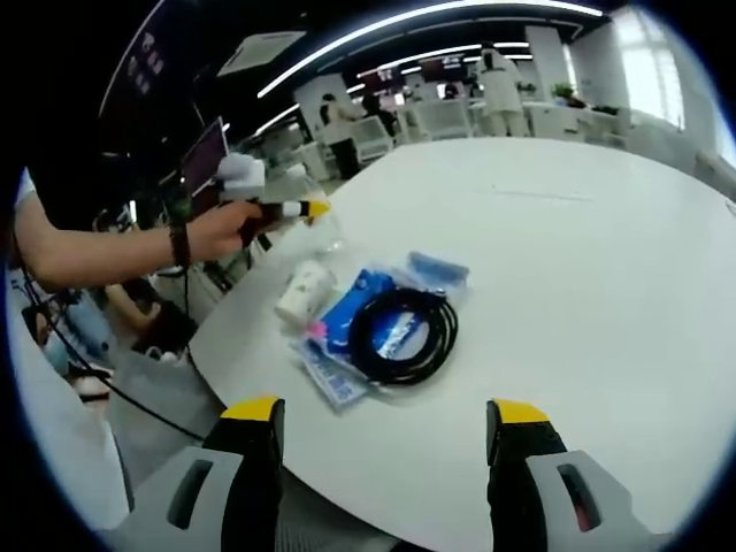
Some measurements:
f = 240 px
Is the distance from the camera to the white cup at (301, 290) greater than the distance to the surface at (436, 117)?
no
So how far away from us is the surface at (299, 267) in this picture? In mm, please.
335 millimeters
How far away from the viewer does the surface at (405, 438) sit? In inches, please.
7.4 inches
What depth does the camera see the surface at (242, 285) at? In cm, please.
51.4 centimeters
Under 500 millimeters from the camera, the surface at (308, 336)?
yes
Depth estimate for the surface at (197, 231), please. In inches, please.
9.9 inches
